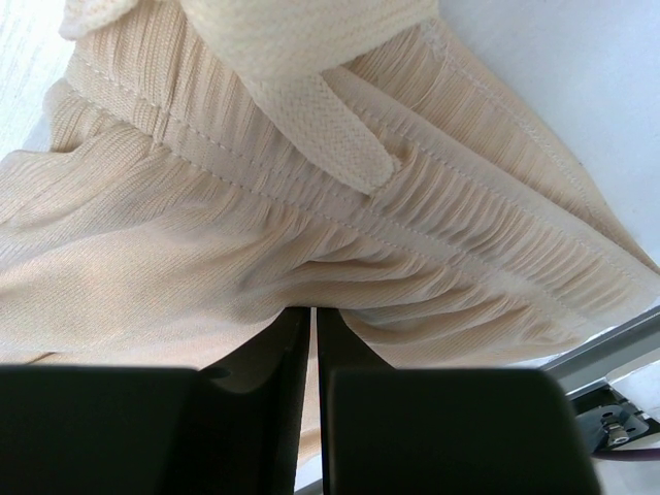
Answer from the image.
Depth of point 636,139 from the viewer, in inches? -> Depth: 5 in.
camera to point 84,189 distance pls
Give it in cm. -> Depth: 9 cm.
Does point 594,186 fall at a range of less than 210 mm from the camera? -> yes
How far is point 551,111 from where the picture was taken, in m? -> It's roughly 0.12 m from the lens.
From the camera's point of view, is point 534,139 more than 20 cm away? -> no
